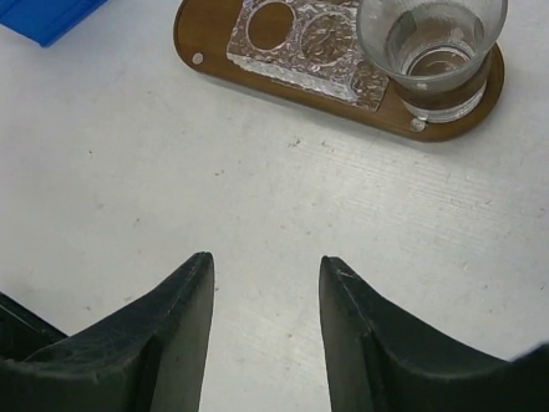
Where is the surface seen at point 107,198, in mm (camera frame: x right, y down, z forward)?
(-176, -8, 517)

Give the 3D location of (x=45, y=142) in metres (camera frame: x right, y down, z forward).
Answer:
(-0.265, -0.073, 0.563)

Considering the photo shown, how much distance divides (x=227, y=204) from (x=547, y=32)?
0.986 ft

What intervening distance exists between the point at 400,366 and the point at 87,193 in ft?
1.68

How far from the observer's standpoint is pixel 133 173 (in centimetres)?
50.8

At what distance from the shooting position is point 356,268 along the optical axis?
1.334 feet

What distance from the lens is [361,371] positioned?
0.264 ft

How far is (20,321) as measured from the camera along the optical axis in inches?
20.96

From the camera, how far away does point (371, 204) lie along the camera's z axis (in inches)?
16.11

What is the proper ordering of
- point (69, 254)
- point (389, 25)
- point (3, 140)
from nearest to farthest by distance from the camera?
point (389, 25)
point (69, 254)
point (3, 140)

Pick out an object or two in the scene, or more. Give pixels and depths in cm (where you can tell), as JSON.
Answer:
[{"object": "clear drinking glass", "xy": [436, 25]}, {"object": "bare white table", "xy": [250, 193], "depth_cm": 45.3}]

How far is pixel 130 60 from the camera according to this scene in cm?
53.2

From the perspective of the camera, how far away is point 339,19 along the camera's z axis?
0.33 metres

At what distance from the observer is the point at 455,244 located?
38.0cm

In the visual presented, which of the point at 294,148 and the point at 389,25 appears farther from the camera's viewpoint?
the point at 294,148

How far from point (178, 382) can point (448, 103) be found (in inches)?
11.26

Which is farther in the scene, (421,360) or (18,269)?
(18,269)

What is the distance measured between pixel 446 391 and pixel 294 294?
38.4 cm
